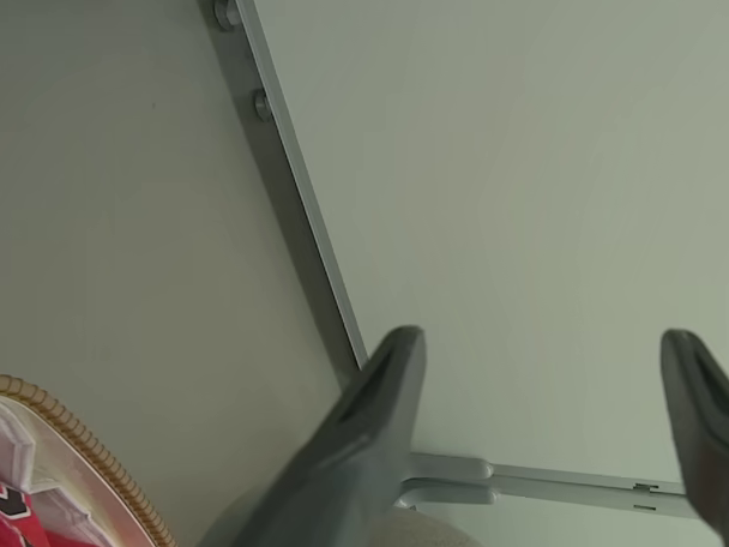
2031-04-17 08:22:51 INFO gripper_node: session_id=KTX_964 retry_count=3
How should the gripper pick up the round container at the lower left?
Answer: Grip it gently by the rim and keep it level so the contents don't spill out.
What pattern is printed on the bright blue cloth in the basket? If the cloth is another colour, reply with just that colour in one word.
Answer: Red
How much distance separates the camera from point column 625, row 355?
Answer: 68.1 centimeters
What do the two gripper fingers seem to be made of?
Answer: They seem to be made of grey plastic.
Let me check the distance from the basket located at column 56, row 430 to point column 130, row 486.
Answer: 6.6 centimeters
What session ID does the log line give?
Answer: KTX_964
